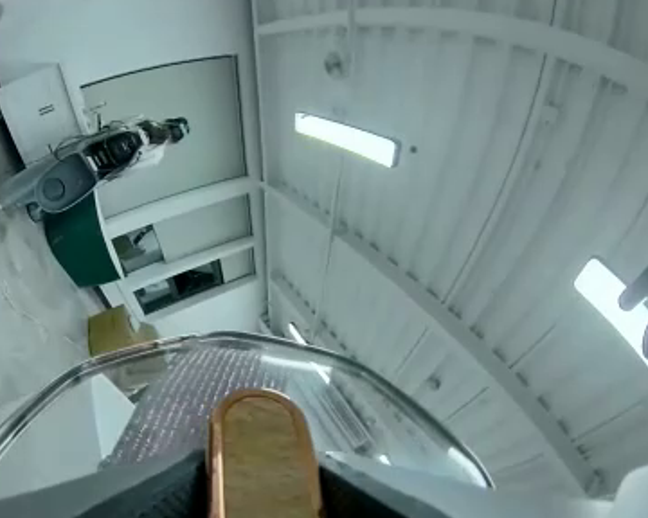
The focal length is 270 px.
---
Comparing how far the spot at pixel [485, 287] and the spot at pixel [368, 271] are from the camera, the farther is the spot at pixel [368, 271].
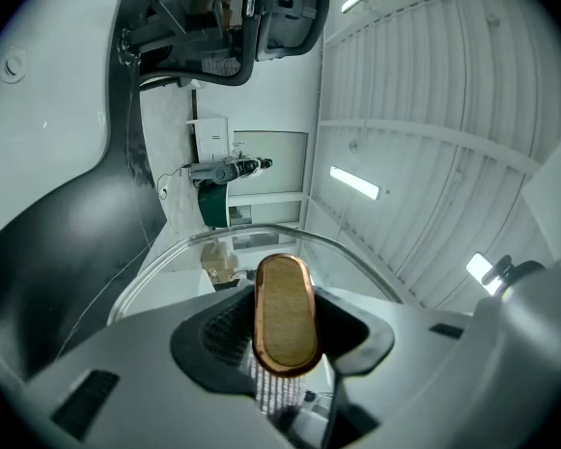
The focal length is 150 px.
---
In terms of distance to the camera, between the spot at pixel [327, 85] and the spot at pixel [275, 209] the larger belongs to the spot at pixel [275, 209].
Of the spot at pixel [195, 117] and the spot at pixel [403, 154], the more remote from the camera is the spot at pixel [195, 117].
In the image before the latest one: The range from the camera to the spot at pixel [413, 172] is 2.18 meters.
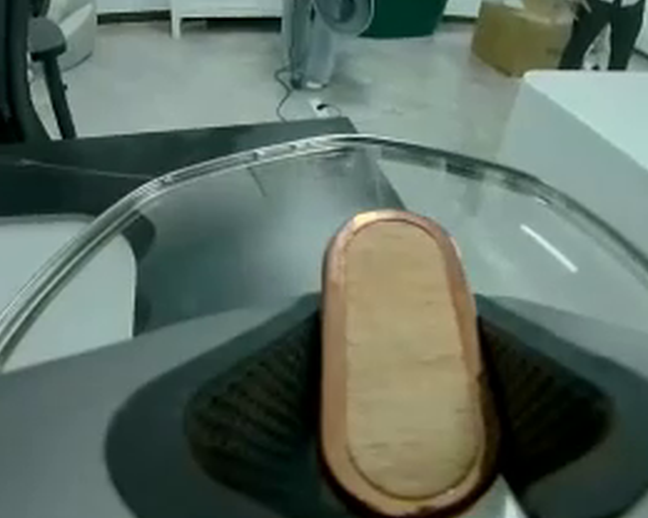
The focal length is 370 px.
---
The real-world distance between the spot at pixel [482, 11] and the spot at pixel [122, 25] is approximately 2.89 meters.
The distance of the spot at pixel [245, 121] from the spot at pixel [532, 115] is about 1.28 meters.
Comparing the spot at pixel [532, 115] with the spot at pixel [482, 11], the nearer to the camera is the spot at pixel [532, 115].
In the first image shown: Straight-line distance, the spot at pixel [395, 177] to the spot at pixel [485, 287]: 1.10 meters.
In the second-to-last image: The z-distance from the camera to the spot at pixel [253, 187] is 3.62 meters.
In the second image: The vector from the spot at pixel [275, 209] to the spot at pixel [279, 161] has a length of 1.33 meters.
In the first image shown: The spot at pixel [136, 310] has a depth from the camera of 3.53 meters.
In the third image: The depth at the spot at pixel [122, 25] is 2.44 meters.
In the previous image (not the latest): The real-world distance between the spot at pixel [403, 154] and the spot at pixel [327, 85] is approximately 2.39 meters.
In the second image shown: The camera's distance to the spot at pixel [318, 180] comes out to 3.61 meters.
